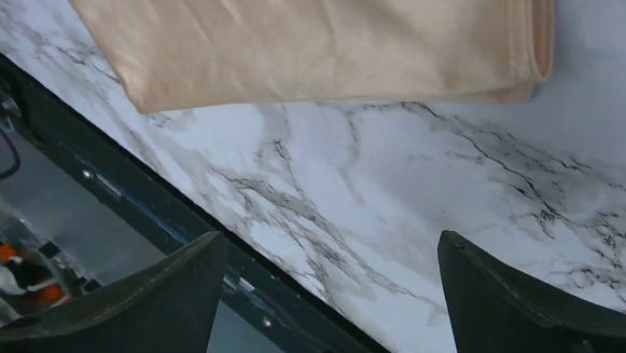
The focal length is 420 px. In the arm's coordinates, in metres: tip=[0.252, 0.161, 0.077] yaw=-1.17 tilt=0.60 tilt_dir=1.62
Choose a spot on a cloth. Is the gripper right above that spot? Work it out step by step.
Cloth: at (205, 15)
Spot straight below the gripper: (405, 158)
Gap right in the image ≈ -0.109 m
Gap up in the image ≈ 0.046 m
Image right, in the arm's axes = (cos(yaw), sin(yaw)) = (cos(-1.17), sin(-1.17)) = (0.390, -0.921)
Image up, in the arm's axes = (-sin(yaw), cos(yaw)) = (0.921, 0.390)
Move = gap right × image right + gap up × image up = -0.109 × (0.390, -0.921) + 0.046 × (0.921, 0.390) = (0.000, 0.118) m
Goal = tip + move = (0.252, 0.161) + (0.000, 0.118) = (0.252, 0.279) m
Distance to move = √(0.000² + 0.118²) = 0.118 m
Lined up (within 0.02 m)? 0.118 ≥ 0.02, so no
